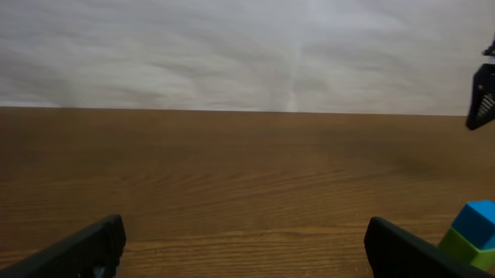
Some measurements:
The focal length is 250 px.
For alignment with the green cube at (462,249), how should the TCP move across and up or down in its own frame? The gripper should go 18.9 centimetres to the right and 11.0 centimetres down.
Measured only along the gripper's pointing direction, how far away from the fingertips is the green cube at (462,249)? About 9.5 centimetres along the axis.
